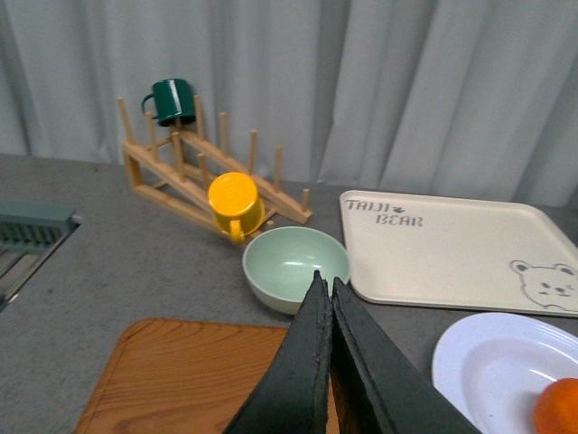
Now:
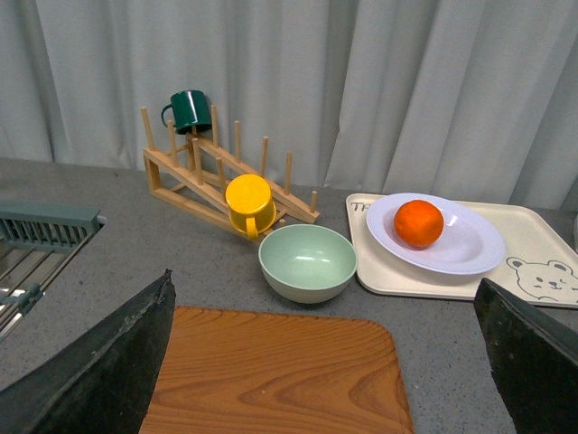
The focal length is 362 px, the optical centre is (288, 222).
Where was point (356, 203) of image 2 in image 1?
[351, 201]
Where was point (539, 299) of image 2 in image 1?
[545, 308]
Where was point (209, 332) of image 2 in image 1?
[186, 348]
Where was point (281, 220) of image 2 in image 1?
[269, 221]
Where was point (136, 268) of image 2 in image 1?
[112, 274]
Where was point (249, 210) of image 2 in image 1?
[234, 212]
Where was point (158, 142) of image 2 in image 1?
[138, 135]
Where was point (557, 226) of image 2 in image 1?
[563, 226]
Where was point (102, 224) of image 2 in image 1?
[78, 224]
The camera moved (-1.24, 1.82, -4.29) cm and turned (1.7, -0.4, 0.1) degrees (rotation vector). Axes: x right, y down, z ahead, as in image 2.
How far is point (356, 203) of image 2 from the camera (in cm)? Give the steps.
In image 1: (351, 201)
Lens distortion: small
Without the rotation = (351, 201) rotated by (-1.7, 0.4, -0.1) degrees = (353, 212)
Parallax in y = 212 - 203 = 9 px, too small to triangulate
Depth by eye ≈ 73.0 cm
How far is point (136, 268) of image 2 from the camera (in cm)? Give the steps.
In image 1: (112, 274)
Lens distortion: small
Without the rotation = (112, 274) rotated by (-1.7, 0.4, -0.1) degrees = (114, 285)
Parallax in x = 114 - 136 = -22 px
Pixels from centre = 114 - 288 = -174 px
Depth = (focal length * move right - pixels from centre * move ahead) / parallax = (362 * (-1.24) - (-174) * (-4.29)) / (-22) = (-448.88 - 746.46) / (-22) = -1195.34 / (-22) = 54.3 cm
